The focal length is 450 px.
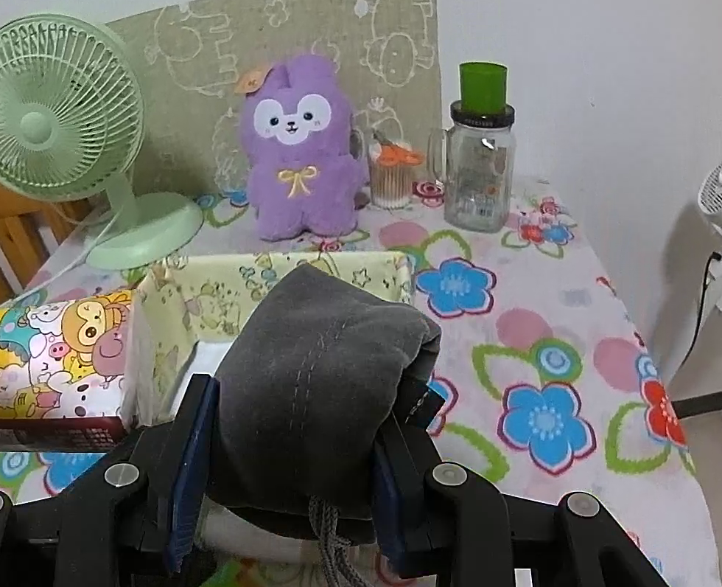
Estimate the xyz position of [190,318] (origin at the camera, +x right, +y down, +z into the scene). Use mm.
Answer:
(-143, 22, 364)

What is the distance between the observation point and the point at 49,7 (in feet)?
1.418

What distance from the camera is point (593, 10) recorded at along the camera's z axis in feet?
1.513

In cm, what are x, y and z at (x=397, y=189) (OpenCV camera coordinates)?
(4.7, -12.8, 55.7)

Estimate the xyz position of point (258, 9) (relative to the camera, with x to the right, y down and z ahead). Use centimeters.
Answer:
(-11.5, -35.4, 47.6)

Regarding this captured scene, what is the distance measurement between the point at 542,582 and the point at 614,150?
0.680 meters

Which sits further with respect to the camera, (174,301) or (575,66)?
(575,66)

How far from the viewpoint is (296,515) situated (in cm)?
10.1

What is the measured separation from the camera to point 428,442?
3.69 inches

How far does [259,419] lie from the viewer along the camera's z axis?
0.098m

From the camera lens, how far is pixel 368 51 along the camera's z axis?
1.692ft

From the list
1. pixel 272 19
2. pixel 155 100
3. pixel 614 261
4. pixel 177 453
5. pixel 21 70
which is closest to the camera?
pixel 177 453

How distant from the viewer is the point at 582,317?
40.0cm

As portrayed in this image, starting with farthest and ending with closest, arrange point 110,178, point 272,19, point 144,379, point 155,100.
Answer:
point 155,100 > point 272,19 > point 110,178 > point 144,379

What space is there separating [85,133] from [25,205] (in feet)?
1.263

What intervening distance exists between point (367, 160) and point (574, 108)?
1.023ft

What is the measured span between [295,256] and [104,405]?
0.230 m

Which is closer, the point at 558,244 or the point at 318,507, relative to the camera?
the point at 318,507

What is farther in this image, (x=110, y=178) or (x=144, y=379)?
(x=110, y=178)

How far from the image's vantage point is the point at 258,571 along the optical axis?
23.9cm

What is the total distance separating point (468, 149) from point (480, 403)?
0.268 metres

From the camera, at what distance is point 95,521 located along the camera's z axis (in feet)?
0.188

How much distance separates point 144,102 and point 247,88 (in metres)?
0.149
